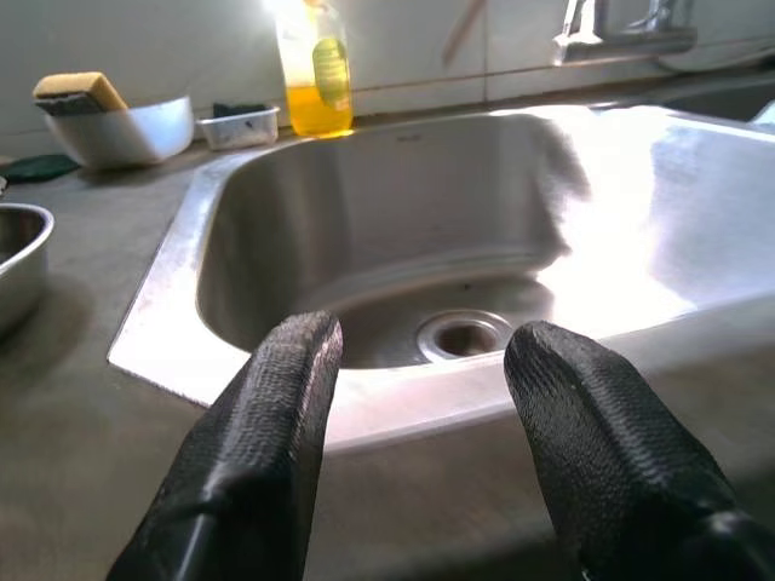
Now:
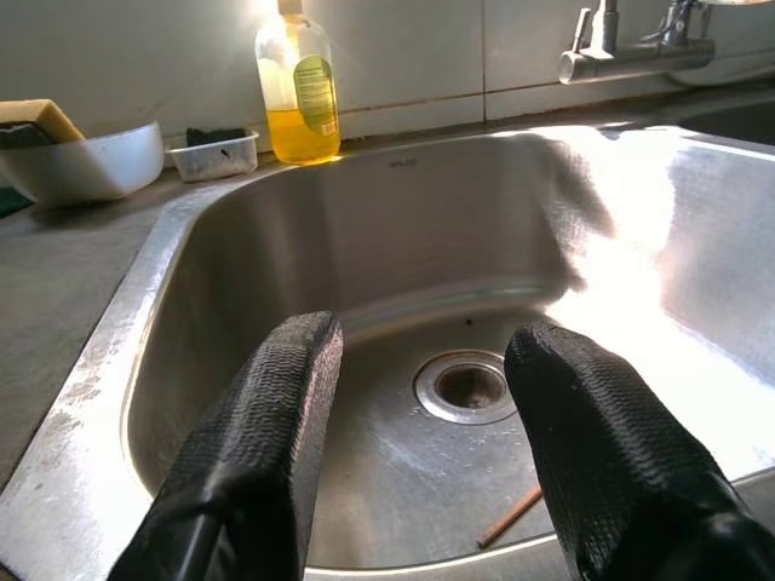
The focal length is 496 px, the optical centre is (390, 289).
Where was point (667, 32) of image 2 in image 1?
[653, 19]
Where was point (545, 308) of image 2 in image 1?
[537, 273]
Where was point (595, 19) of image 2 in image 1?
[584, 7]
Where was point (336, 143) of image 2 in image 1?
[348, 118]
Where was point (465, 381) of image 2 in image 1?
[462, 338]
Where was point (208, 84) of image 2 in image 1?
[233, 63]
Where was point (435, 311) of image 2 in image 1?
[436, 276]
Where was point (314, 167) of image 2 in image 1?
[328, 140]
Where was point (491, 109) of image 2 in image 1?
[490, 90]
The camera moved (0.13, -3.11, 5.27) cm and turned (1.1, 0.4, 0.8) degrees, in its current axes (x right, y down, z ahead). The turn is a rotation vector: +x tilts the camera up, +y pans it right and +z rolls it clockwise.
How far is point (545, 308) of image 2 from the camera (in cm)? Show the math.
Same point in image 1: (537, 273)
Lens distortion: small
With the camera's turn undone = (537, 273) rotated by (-1.1, -0.4, -0.8) degrees = (533, 281)
Disparity in y = 281 - 308 = -27 px
Pixels from centre = 281 - 289 = -8 px
Depth = (focal length · move down - pixels from centre · move ahead) / disparity = (496 · (-3.11) - (-8) · 5.27) / (-27) = (-1542.56 - (-42.16)) / (-27) = -1500.4 / (-27) = 55.6 cm
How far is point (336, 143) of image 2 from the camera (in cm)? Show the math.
Same point in image 1: (348, 118)
Lens distortion: small
With the camera's turn undone = (348, 118) rotated by (-1.1, -0.4, -0.8) degrees = (342, 129)
Disparity in y = 129 - 143 = -14 px
Pixels from centre = 129 - 289 = -160 px
Depth = (focal length · move down - pixels from centre · move ahead) / disparity = (496 · (-3.11) - (-160) · 5.27) / (-14) = (-1542.56 - (-843.2)) / (-14) = -699.36 / (-14) = 50.0 cm
